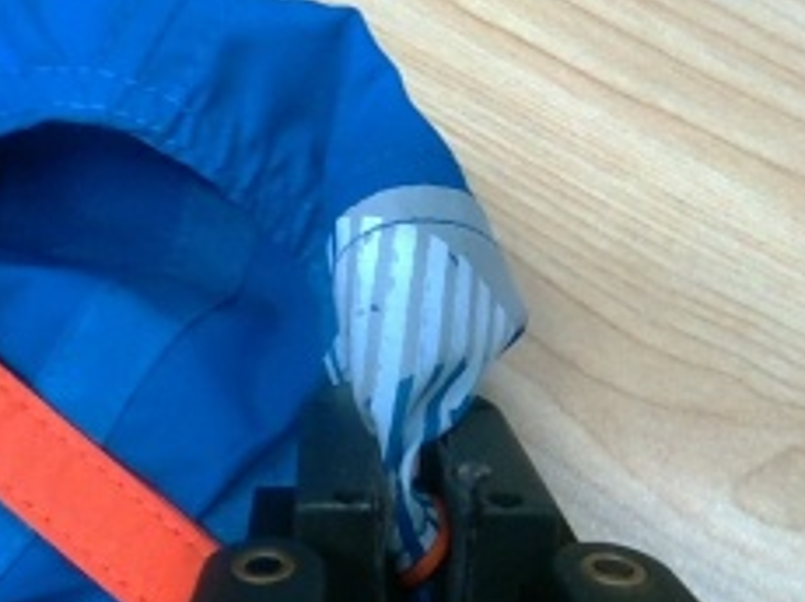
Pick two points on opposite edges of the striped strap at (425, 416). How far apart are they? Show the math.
Physical span ≈ 4.4 cm
Edges: (425, 187), (425, 554)
Apparent span = 554 − 187 = 367 px
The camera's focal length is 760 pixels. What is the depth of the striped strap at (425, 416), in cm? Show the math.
Distance = focal length × physical span / apparent span = 760 × 4.4 / 367 = 9.1 cm
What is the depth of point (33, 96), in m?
0.09
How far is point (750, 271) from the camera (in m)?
0.13
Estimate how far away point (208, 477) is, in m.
0.10
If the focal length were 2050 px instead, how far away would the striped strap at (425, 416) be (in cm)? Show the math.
Distance = focal length × physical span / apparent span = 2050 × 4.4 / 367 = 24.6 cm
